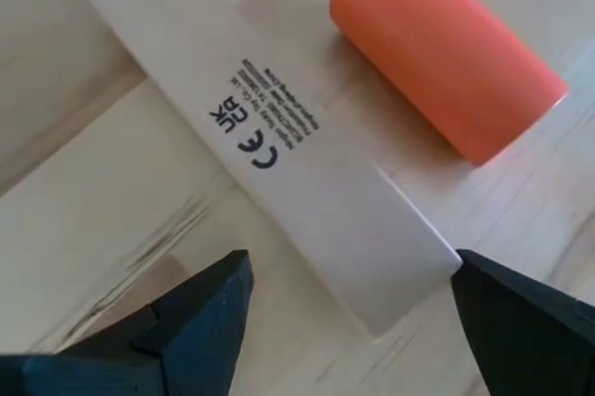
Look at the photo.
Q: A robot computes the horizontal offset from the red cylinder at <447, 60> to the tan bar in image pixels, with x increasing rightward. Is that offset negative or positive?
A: negative
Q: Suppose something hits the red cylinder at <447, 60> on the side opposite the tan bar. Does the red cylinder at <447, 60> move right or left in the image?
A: left
